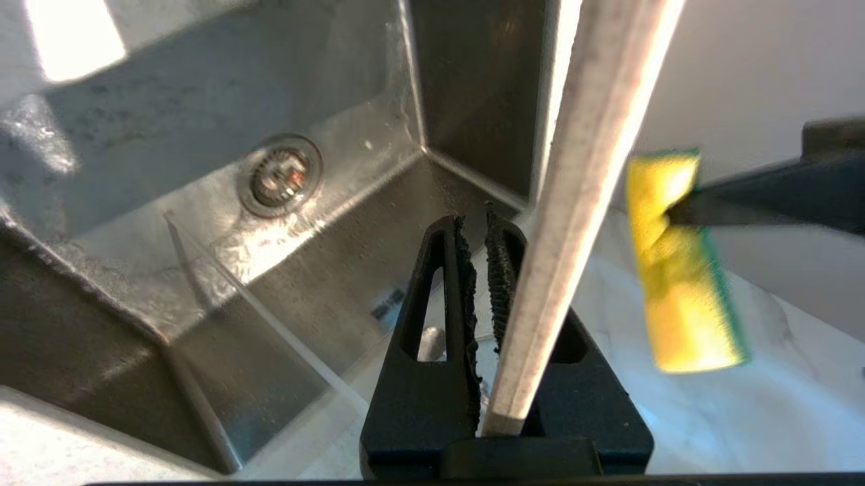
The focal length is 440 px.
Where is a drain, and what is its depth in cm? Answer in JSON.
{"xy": [280, 169], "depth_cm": 54.5}
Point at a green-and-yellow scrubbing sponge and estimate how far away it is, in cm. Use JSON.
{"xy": [695, 333], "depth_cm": 17.0}
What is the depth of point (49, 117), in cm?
35.2
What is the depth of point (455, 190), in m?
0.676
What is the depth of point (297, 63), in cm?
48.4
